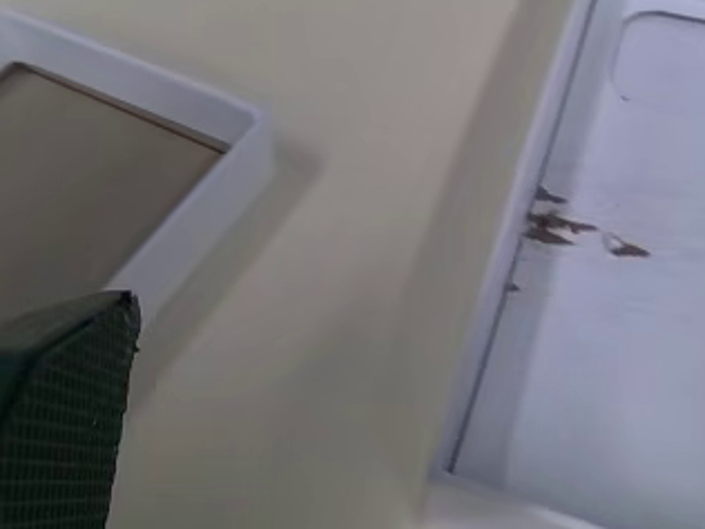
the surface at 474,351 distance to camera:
17.8cm
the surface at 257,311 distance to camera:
19.2cm
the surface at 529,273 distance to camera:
19.6cm
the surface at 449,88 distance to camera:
23.4cm
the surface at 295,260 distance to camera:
20.0cm
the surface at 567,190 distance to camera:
21.0cm
